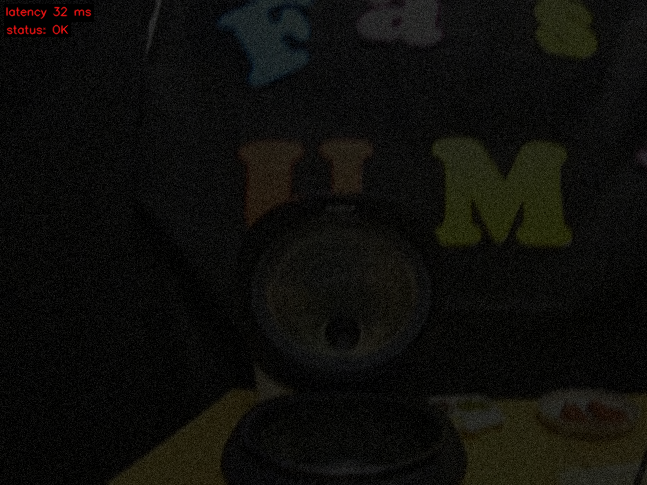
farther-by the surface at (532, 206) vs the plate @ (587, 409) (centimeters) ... 32.7
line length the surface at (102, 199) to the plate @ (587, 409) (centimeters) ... 115.7
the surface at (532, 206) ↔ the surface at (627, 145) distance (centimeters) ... 35.2
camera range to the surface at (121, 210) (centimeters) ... 101.4
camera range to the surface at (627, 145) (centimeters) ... 96.4
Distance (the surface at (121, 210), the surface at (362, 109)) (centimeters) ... 64.5
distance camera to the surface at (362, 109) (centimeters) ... 107.5
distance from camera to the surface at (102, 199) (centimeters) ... 96.5
